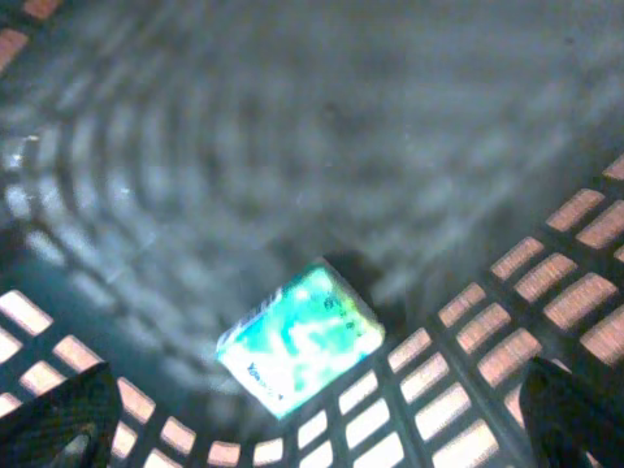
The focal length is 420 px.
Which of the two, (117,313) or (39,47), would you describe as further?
(117,313)

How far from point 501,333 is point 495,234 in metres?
0.06

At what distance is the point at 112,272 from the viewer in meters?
0.24

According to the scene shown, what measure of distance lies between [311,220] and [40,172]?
0.14 meters

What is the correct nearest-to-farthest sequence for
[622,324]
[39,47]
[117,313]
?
[622,324] < [39,47] < [117,313]

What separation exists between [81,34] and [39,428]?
0.645 feet

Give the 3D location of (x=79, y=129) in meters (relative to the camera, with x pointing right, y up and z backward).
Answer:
(-0.119, 0.054, -0.219)

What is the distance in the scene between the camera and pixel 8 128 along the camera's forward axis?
0.22 metres

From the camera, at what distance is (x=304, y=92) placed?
0.21 metres

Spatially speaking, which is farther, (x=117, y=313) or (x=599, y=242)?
(x=117, y=313)

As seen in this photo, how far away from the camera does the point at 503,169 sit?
22.2 centimetres

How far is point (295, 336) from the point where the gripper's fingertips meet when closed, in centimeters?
12.2

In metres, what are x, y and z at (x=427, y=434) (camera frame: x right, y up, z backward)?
(0.048, -0.083, -0.172)

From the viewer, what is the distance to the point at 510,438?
0.14m

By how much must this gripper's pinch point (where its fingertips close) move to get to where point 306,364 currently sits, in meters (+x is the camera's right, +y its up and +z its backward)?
(-0.005, -0.034, -0.125)

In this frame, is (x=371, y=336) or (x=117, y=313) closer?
(x=371, y=336)

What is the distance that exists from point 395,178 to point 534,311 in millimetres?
93

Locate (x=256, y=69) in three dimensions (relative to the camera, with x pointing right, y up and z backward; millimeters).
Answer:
(-28, 82, -212)

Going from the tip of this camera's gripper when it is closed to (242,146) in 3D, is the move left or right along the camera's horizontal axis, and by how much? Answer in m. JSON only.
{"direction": "left", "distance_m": 0.038}

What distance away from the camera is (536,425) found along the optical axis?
0.09m

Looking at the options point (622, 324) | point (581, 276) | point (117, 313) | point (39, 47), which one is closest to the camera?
point (622, 324)

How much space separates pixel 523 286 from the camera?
0.19 meters

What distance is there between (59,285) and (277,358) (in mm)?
127

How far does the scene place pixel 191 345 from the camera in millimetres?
247

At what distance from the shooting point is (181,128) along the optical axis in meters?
0.22

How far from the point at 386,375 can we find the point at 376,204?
0.09 meters

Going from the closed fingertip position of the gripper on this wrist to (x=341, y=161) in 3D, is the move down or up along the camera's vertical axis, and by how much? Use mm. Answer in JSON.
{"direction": "up", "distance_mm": 72}
